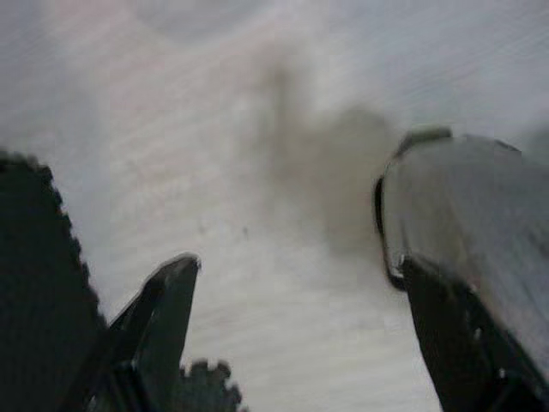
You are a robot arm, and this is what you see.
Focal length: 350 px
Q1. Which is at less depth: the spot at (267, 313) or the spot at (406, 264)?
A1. The spot at (406, 264).

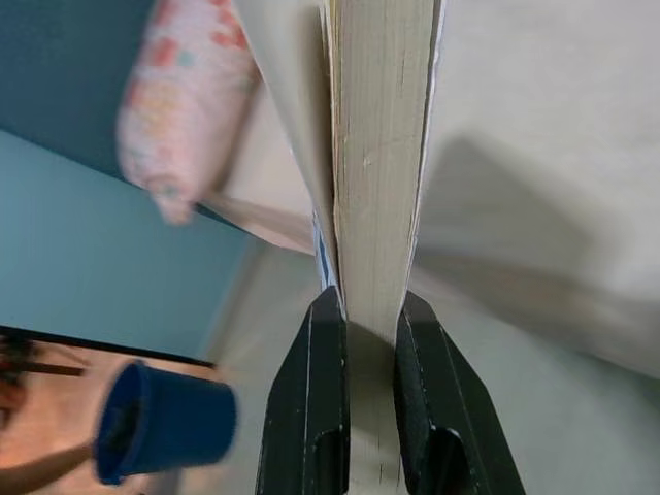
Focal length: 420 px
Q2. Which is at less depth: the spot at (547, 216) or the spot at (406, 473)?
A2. The spot at (406, 473).

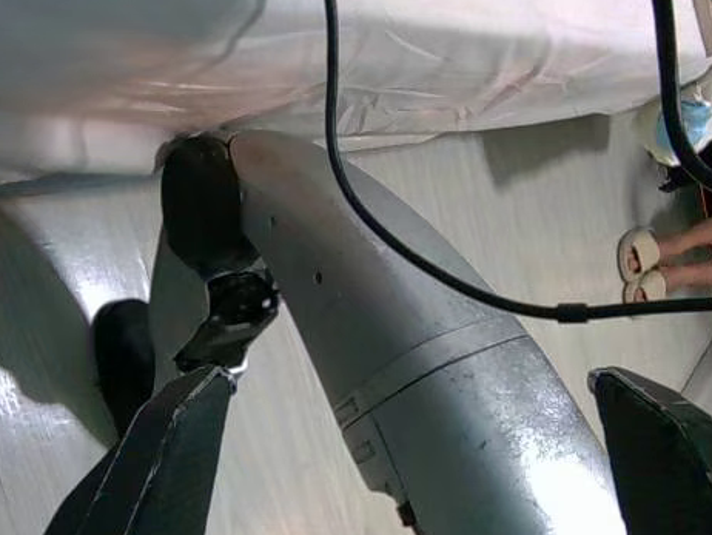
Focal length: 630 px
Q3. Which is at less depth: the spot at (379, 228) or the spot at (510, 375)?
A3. The spot at (510, 375).

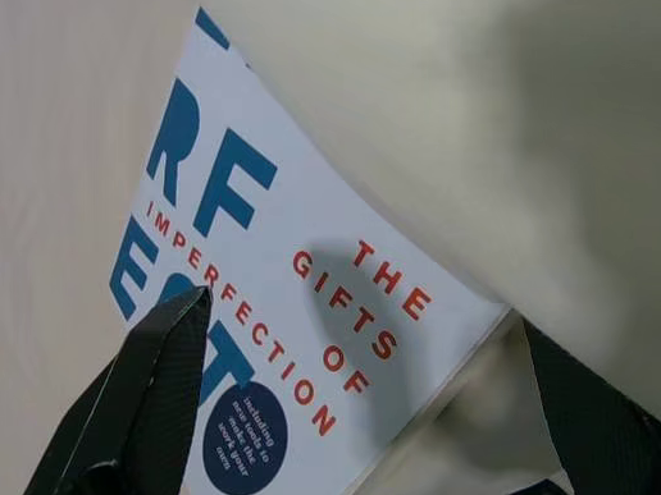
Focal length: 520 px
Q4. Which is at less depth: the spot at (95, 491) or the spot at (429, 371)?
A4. The spot at (95, 491).

